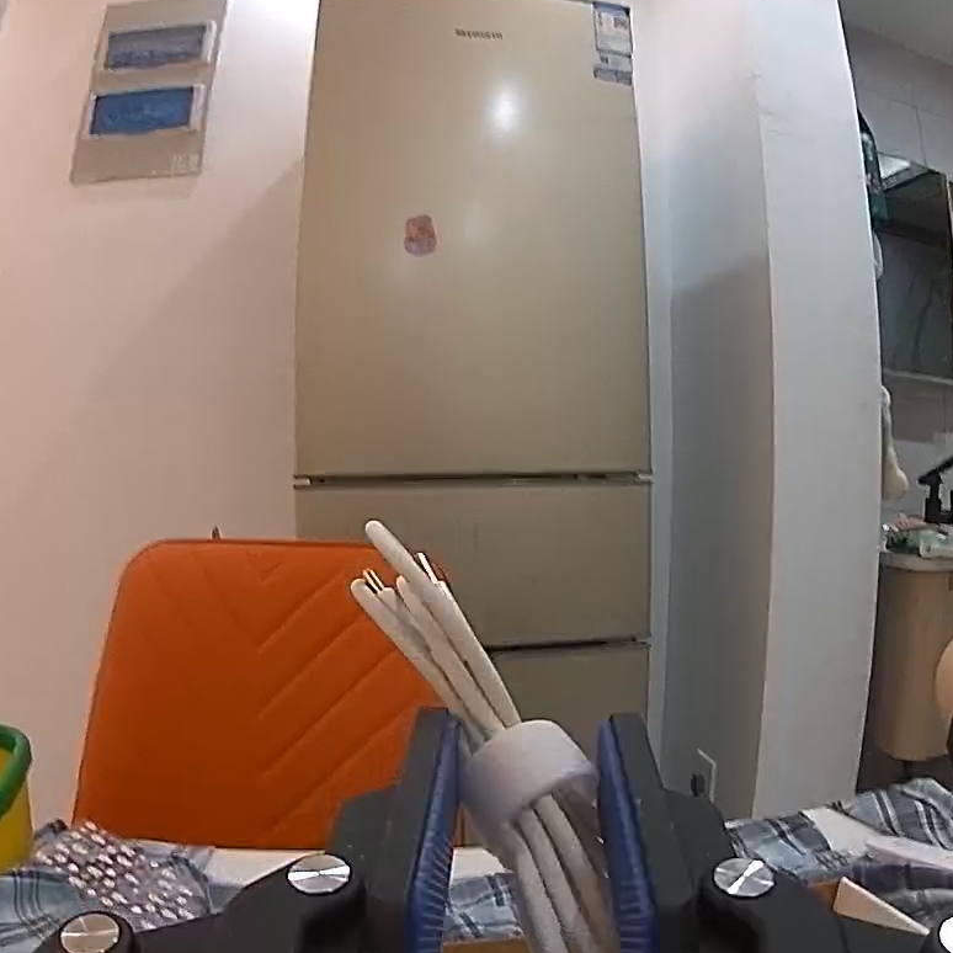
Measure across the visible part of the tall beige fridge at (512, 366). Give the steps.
Actual span ~ 50.8 cm
Edge pixels: (298, 366), (647, 366)
Span in the image = 647 - 298 = 349 px
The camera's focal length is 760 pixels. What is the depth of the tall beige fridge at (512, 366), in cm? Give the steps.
Depth = focal length * actual span / span in the image = 760 * 50.8 / 349 = 110.6 cm
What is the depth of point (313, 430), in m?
1.02
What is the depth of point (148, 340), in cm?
143.0
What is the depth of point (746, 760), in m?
1.33
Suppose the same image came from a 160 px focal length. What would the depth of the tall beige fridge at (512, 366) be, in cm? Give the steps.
Depth = focal length * actual span / span in the image = 160 * 50.8 / 349 = 23.3 cm
